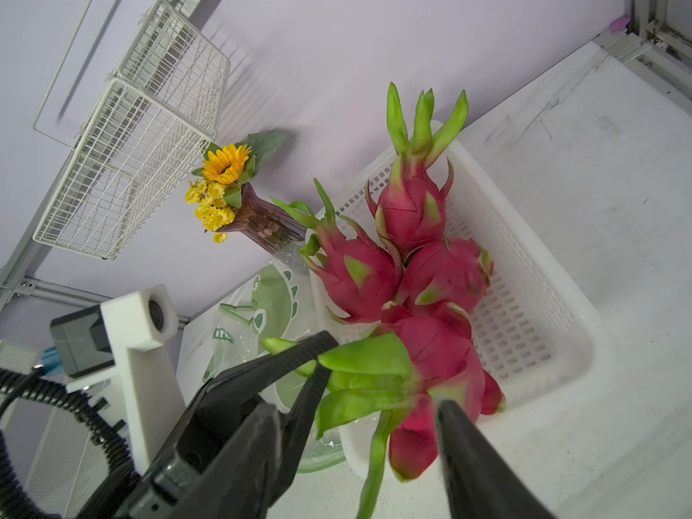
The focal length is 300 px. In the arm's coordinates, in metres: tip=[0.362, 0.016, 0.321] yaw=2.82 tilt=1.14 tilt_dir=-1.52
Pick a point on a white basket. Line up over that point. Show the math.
White basket: at (538, 331)
Where the gripper would land: (515, 434)
Gap right in the image ≈ 0.025 m
Gap up in the image ≈ 0.094 m
Image right, in the arm's axes = (cos(yaw), sin(yaw)) = (cos(2.82), sin(2.82)) = (-0.949, 0.316)
Image up, in the arm's axes = (-sin(yaw), cos(yaw)) = (-0.316, -0.949)
Move = gap right · image right + gap up · image up = 0.025 · (-0.949, 0.316) + 0.094 · (-0.316, -0.949) = (-0.053, -0.081) m
New position = tip + move = (0.362, 0.016) + (-0.053, -0.081) = (0.309, -0.065) m
Length of the move = √((-0.053)² + (-0.081)²) = 0.097 m
Lined up before the move (within 0.02 m)? 0.097 ≥ 0.02, so no
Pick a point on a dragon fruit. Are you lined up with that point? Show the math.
Dragon fruit: at (451, 267)
Where the gripper would land: (515, 434)
Gap right in the image ≈ -0.029 m
Gap up in the image ≈ 0.148 m
Image right, in the arm's axes = (cos(yaw), sin(yaw)) = (cos(2.82), sin(2.82)) = (-0.949, 0.316)
Image up, in the arm's axes = (-sin(yaw), cos(yaw)) = (-0.316, -0.949)
Move = gap right · image right + gap up · image up = -0.029 · (-0.949, 0.316) + 0.148 · (-0.316, -0.949) = (-0.019, -0.150) m
New position = tip + move = (0.362, 0.016) + (-0.019, -0.150) = (0.343, -0.134) m
Length of the move = √((-0.019)² + (-0.150)²) = 0.151 m
Lined up (within 0.02 m)? 0.151 ≥ 0.02, so no
